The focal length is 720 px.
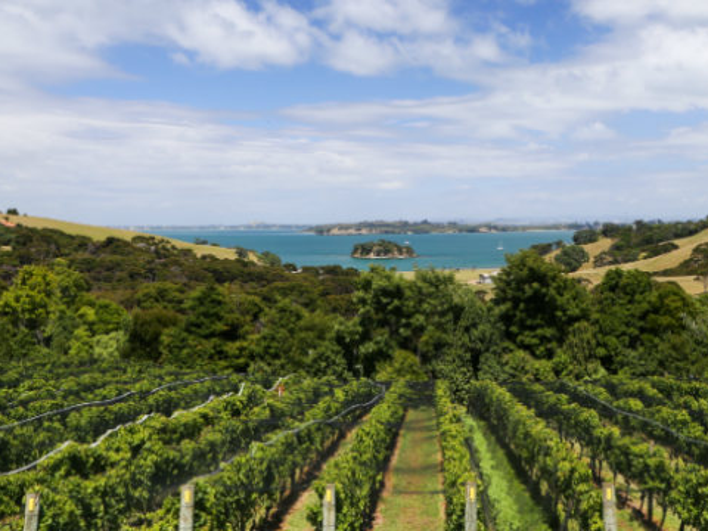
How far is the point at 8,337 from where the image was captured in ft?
141

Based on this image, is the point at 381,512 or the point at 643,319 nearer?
the point at 381,512

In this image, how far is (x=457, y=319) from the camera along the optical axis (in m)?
33.9

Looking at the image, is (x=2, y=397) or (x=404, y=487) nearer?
(x=404, y=487)

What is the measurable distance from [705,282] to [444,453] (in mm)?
58141

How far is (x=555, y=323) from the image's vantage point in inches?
1308

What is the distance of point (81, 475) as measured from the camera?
14.5 m

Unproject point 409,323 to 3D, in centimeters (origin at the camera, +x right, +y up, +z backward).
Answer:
(273, -283, -3464)

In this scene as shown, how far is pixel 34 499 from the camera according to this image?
362 inches

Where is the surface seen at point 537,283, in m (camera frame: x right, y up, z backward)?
(8.66, -0.88, -32.90)

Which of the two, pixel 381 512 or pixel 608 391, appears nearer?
pixel 381 512

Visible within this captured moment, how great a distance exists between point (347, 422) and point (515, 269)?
17.7 metres

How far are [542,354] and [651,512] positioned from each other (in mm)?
21746

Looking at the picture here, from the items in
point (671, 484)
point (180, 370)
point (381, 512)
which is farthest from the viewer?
point (180, 370)

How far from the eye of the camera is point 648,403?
19.0 metres

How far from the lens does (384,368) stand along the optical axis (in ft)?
107

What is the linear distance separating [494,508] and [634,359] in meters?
21.0

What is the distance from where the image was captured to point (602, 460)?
14.5 meters

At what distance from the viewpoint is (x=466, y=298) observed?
33.6 metres

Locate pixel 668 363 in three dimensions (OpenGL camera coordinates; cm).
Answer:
(1316, -414, -2839)

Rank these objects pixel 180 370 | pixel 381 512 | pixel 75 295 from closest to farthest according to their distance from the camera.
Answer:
1. pixel 381 512
2. pixel 180 370
3. pixel 75 295

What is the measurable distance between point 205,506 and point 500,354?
23.1 meters

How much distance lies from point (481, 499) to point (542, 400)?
9579 millimetres
